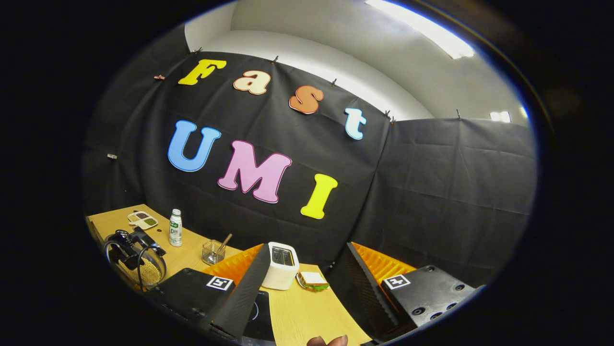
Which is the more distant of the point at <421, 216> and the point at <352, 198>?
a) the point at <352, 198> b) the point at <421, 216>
a
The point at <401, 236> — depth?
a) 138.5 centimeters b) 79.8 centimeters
b
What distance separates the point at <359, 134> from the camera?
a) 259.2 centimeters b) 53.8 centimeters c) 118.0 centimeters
c
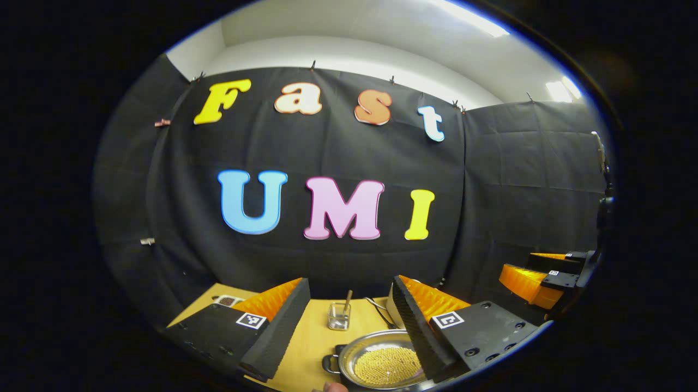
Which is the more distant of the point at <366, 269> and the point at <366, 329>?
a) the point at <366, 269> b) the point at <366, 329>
a
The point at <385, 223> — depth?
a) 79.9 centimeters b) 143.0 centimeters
a
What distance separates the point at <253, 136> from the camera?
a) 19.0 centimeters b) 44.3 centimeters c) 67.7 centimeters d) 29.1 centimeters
c
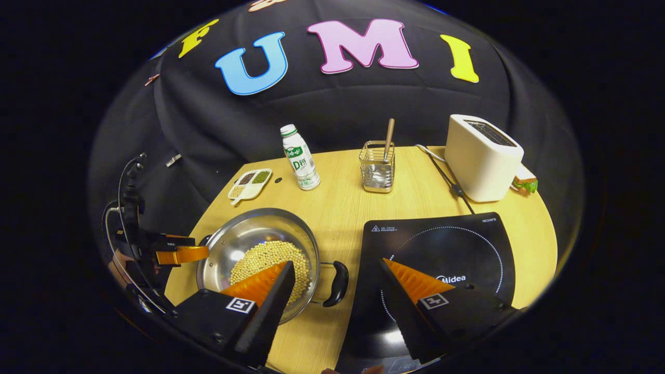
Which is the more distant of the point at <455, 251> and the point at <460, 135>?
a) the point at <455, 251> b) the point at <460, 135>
b
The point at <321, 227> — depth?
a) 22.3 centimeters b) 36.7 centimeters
b
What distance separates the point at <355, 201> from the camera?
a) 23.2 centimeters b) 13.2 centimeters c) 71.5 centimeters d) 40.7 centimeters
d
